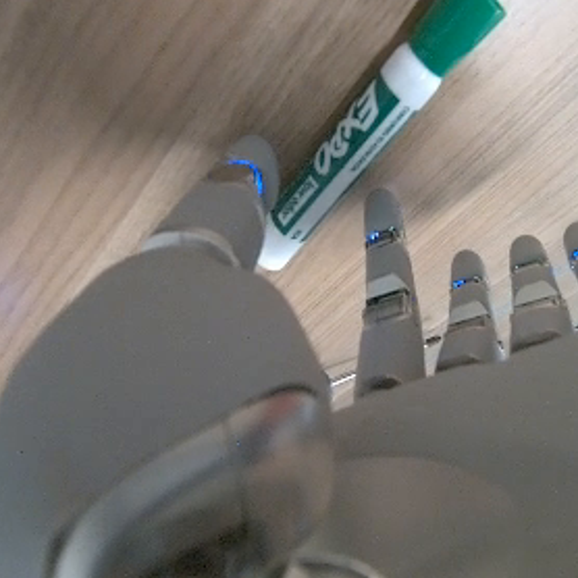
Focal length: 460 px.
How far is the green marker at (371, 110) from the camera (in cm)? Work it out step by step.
Actual span ≈ 1.6 cm
Edge pixels: (356, 98), (398, 132)
Span in the image = √((398 - 356)² + (132 - 98)²) = 54 px
Distance = focal length × actual span / span in the image = 460 × 1.6 / 54 = 13.6 cm
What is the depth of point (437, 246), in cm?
26.9
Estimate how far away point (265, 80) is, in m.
0.135
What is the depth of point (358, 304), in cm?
29.1
